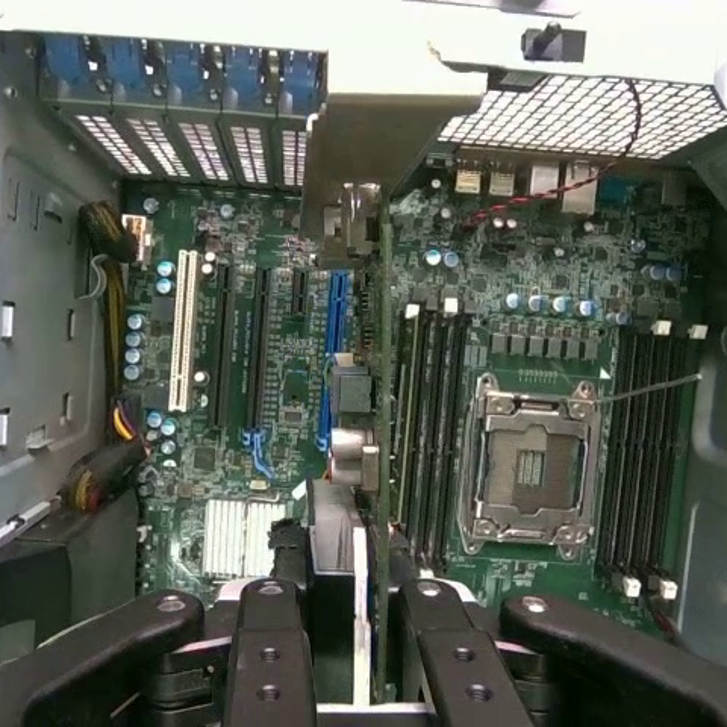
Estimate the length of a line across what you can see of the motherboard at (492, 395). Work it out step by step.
True span: about 31.9 cm
Opposite edges: (123, 376), (691, 406)
Span in the image = sqrt((691 - 123)^2 + (406 - 376)^2) = 569 px
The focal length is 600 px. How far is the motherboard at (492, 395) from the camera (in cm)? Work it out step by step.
Distance from the camera = focal length * true span / span in the image = 600 * 31.9 / 569 = 33.6 cm
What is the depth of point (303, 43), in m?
0.18
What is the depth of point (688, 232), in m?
0.33
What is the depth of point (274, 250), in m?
0.33
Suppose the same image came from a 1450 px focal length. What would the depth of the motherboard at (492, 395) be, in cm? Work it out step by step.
Distance from the camera = focal length * true span / span in the image = 1450 * 31.9 / 569 = 81.3 cm
